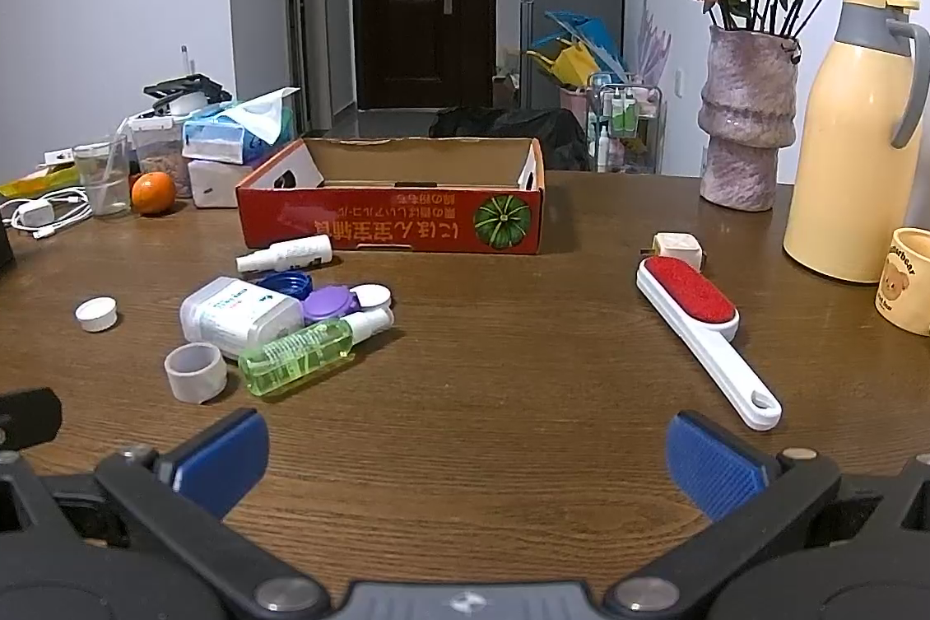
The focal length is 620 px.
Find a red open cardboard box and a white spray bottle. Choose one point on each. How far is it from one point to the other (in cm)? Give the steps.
Red open cardboard box: at (390, 221), depth ~ 63.7 cm
White spray bottle: at (285, 254), depth ~ 60.0 cm
Gap in the image plane ~ 10.8 cm
Depth gap = 63.7 - 60.0 = 3.7 cm
Distance = sqrt(gap in the image plane**2 + depth gap**2) = sqrt(10.8**2 + 3.7**2) = 11.4 cm
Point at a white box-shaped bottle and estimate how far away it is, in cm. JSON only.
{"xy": [239, 316], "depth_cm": 44.6}
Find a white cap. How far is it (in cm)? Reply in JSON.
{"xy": [95, 312], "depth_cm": 50.0}
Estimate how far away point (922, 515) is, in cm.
6.9
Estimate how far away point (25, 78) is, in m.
2.83
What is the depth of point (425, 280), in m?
0.59
